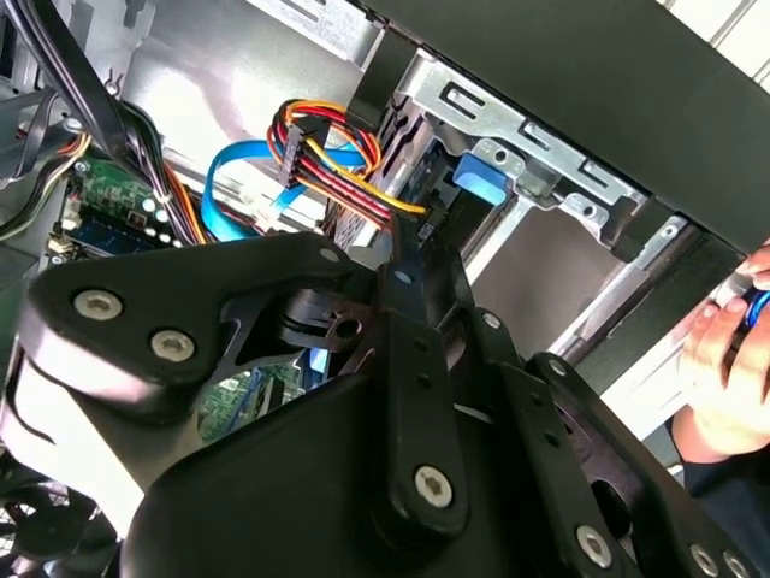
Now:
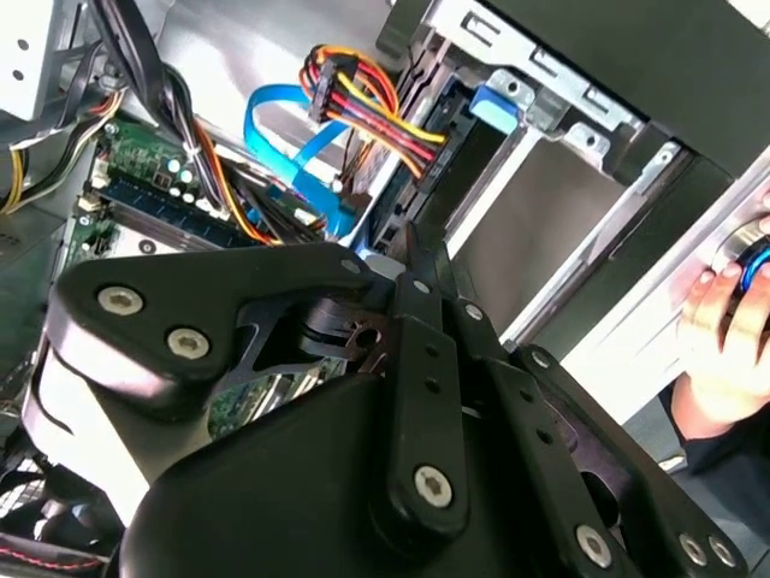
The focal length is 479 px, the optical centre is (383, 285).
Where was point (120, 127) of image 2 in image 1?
[92, 164]
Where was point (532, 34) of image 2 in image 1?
[521, 107]
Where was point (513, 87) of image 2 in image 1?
[501, 155]
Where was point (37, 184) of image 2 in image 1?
[8, 223]
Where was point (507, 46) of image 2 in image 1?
[492, 118]
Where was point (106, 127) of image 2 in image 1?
[76, 165]
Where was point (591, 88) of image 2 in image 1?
[587, 162]
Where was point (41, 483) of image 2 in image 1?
[12, 536]
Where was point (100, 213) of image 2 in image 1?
[72, 254]
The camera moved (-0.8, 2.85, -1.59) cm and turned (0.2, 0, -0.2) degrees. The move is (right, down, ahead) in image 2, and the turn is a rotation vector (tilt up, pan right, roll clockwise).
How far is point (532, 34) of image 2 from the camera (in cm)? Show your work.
Match in image 1: (521, 107)
Lens distortion: small
With the camera's turn undone = (521, 107) rotated by (-0.2, 0, 0.2) degrees = (521, 109)
Parallax in y = 109 - 34 = 75 px
Pixels from centre = 109 - 285 = -176 px
Depth = (focal length * move down - pixels from centre * move ahead) / parallax = (479 * 2.85 - (-176) * (-1.59)) / 75 = (1365.15 - 279.84) / 75 = 1085.31 / 75 = 14.5 cm
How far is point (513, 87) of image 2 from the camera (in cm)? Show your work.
Match in image 1: (501, 155)
Lens distortion: small
With the camera's turn undone = (501, 155) rotated by (-0.2, 0, 0.2) degrees = (501, 157)
Parallax in y = 157 - 87 = 70 px
Pixels from centre = 157 - 285 = -128 px
Depth = (focal length * move down - pixels from centre * move ahead) / parallax = (479 * 2.85 - (-128) * (-1.59)) / 70 = (1365.15 - 203.52) / 70 = 1161.63 / 70 = 16.6 cm
